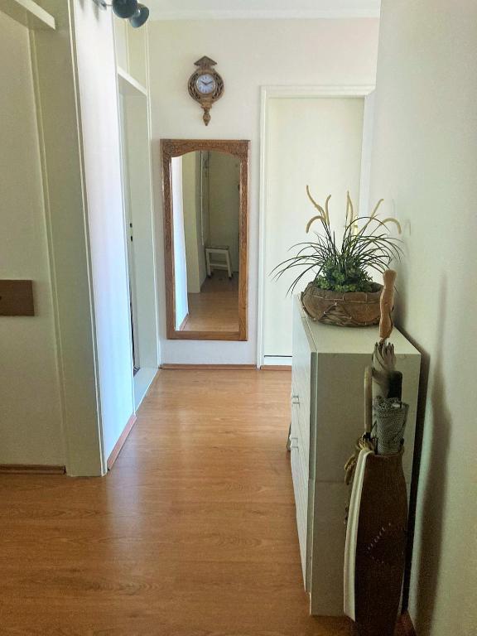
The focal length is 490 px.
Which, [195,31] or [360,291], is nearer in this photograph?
[360,291]

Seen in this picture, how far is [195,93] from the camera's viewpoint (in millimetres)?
3375

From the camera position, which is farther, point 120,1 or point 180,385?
point 180,385

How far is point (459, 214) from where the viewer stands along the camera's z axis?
124cm

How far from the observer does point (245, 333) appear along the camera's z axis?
150 inches

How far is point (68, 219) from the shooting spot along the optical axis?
2139 millimetres

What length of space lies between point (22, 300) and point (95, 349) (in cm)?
39

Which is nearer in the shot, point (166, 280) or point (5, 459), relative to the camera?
point (5, 459)

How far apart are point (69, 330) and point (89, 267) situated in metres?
0.31

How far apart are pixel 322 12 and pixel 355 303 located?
2.51 m

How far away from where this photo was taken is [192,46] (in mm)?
3348

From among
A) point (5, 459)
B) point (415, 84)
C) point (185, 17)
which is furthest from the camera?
point (185, 17)

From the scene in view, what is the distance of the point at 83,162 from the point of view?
6.97ft

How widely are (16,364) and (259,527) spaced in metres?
1.36

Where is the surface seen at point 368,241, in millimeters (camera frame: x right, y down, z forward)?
(526, -311, 1970)

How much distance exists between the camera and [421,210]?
1.54 meters

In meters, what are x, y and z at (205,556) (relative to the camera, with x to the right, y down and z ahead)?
(-0.13, 0.93, 1.89)

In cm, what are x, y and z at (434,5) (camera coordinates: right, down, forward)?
(58, -93, 145)

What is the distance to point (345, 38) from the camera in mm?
3271

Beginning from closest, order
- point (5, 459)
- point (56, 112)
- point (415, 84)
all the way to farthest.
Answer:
point (415, 84) < point (56, 112) < point (5, 459)

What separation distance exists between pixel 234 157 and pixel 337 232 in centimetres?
94

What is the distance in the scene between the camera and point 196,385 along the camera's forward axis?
3559mm

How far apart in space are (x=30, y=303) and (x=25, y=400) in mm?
492
